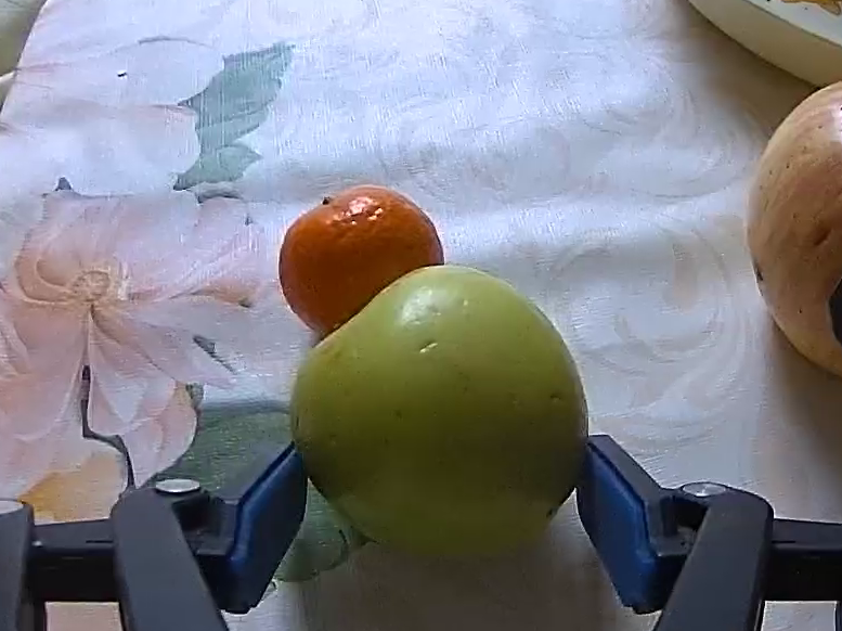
[request] Which way does the small orange seen at x=342, y=252 have to go in the picture to reach the green apple seen at x=439, y=417? Up or down?
[reply] down
[request] Is the green apple seen at x=439, y=417 too wide for the fingers, given they open to 9cm? Yes or no?
[reply] no
